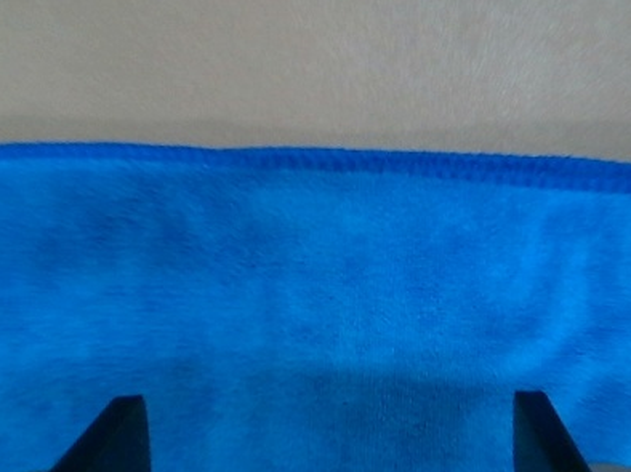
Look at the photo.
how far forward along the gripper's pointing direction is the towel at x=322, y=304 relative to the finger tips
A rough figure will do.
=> 17 millimetres in the pointing direction.
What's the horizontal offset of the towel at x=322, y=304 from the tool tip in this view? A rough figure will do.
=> Just about 3 millimetres left.
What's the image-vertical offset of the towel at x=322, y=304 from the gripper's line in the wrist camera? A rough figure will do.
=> It's 22 millimetres up.
